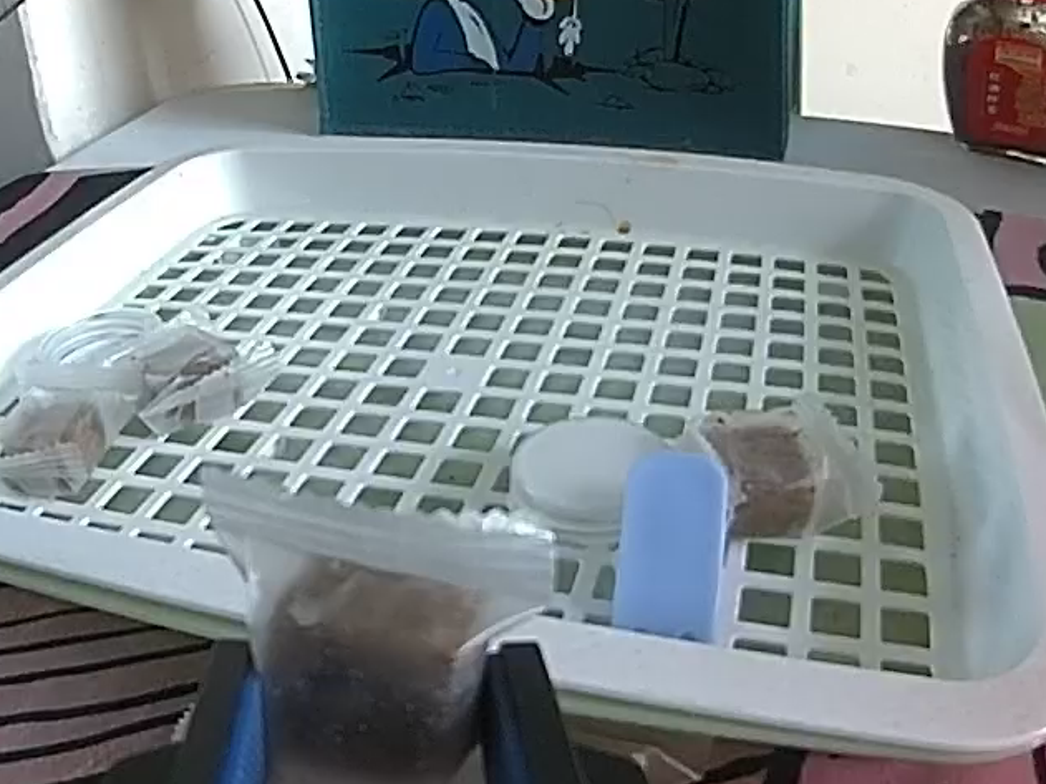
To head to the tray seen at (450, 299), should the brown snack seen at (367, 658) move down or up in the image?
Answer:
up
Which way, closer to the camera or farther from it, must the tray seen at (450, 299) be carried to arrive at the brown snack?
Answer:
closer
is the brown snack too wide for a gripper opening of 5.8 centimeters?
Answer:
no
